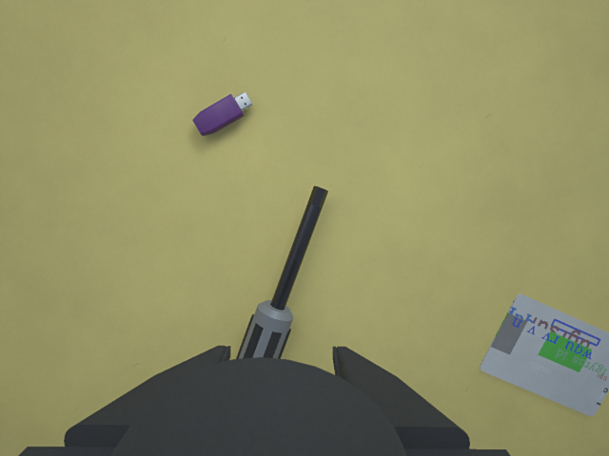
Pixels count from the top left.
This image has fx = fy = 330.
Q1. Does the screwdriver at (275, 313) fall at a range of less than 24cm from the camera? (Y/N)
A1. Y

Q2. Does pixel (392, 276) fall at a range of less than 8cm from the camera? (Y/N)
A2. N

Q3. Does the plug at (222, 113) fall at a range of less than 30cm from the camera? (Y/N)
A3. Y

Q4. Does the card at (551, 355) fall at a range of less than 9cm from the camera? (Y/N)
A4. N

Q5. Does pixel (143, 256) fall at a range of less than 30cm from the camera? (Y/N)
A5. Y

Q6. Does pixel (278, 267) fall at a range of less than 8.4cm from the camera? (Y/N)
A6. N

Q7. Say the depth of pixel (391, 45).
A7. 18.0cm

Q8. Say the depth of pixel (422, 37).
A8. 18.1cm

